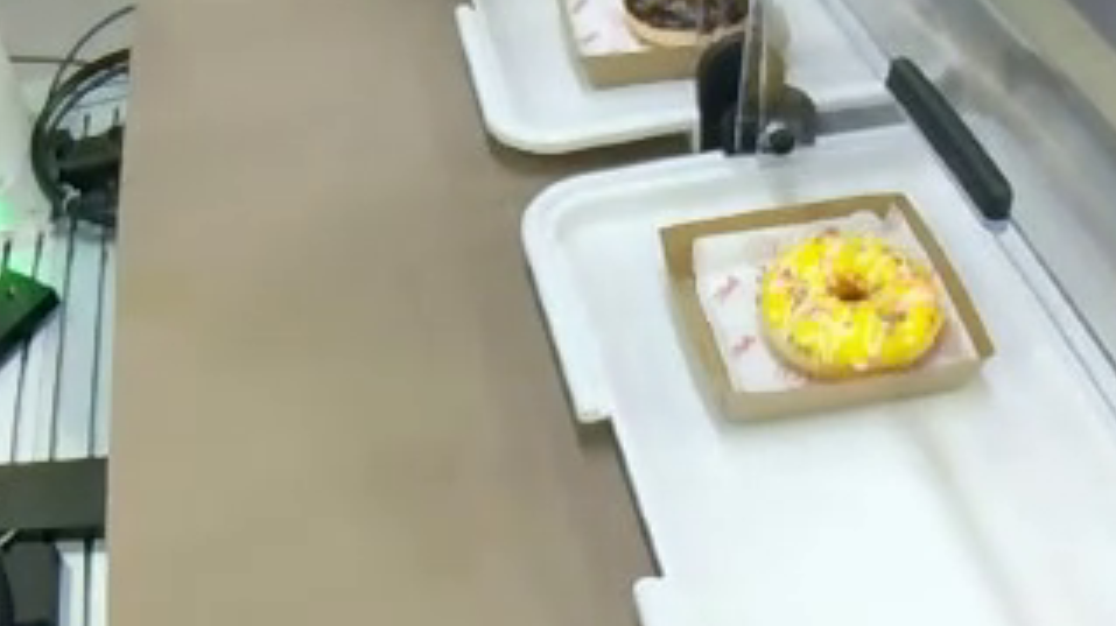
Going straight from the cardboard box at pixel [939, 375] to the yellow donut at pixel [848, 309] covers six centimetres.
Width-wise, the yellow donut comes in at nine centimetres.
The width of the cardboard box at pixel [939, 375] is fifteen centimetres.
